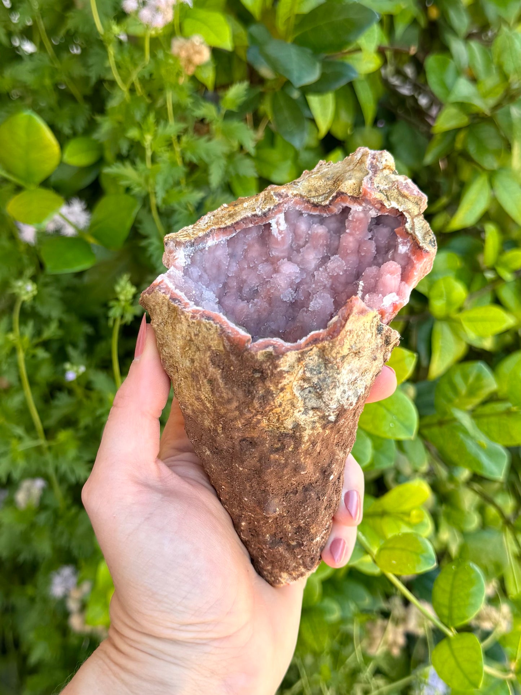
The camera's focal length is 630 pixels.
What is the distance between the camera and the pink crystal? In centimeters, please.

24.5

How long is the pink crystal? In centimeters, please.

9.1

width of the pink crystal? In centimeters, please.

4.8

